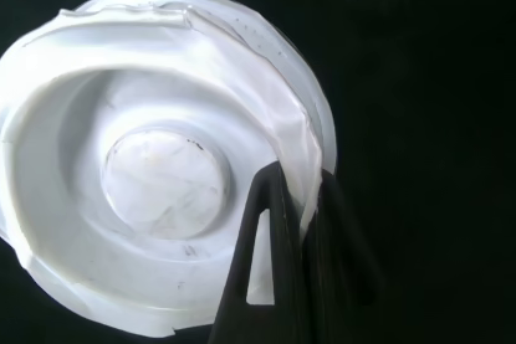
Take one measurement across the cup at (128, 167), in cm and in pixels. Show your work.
Physical size: about 10.5 cm
Endpoints: (25, 269), (273, 25)
Size in the image = sqrt((273 - 25)^2 + (269 - 25)^2) = 348 px
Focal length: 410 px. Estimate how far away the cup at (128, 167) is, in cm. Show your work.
Depth = focal length * physical size / size in the image = 410 * 10.5 / 348 = 12.4 cm
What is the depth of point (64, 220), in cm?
13.1
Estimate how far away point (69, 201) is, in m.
0.13
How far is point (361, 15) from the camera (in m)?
0.14
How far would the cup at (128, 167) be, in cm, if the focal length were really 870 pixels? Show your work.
Depth = focal length * physical size / size in the image = 870 * 10.5 / 348 = 26.2 cm
